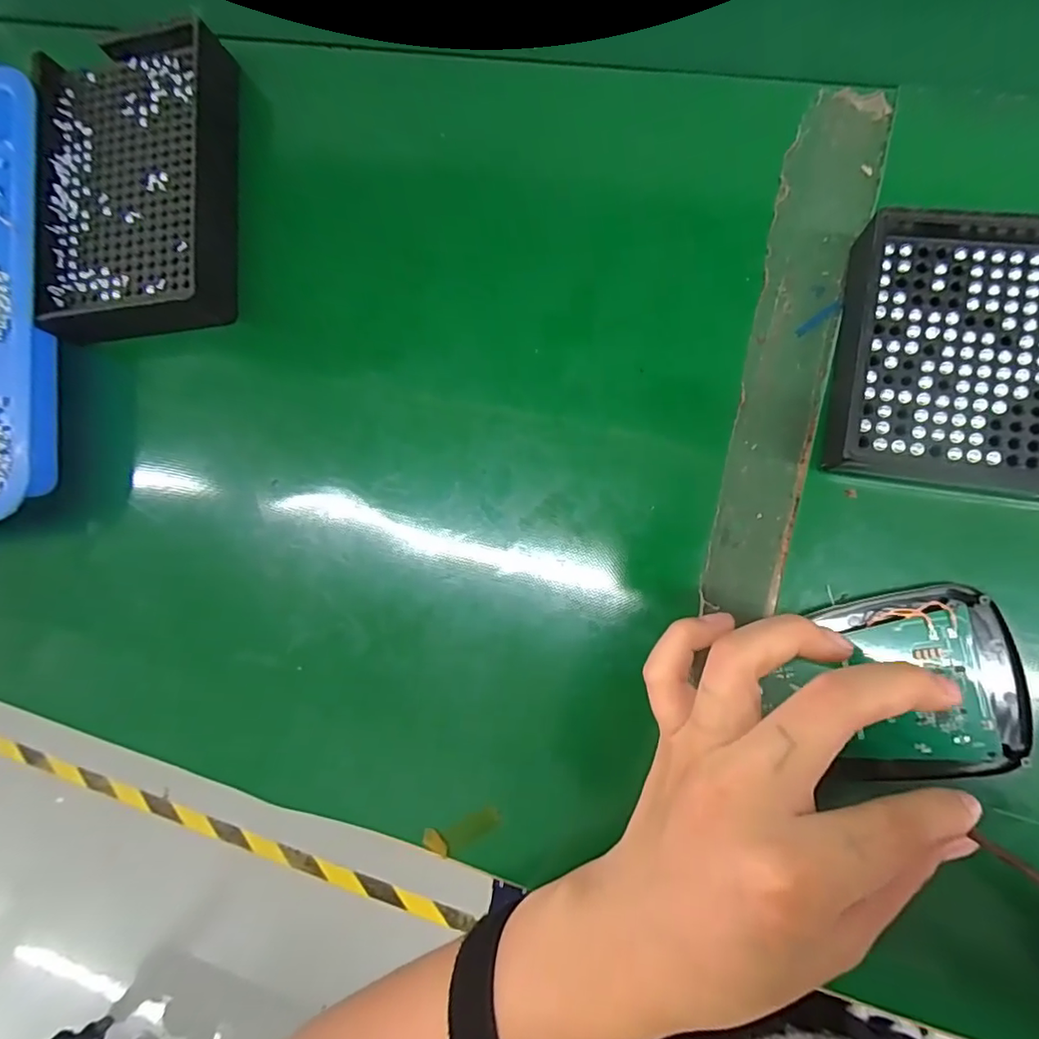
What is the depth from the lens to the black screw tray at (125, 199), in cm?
25.4
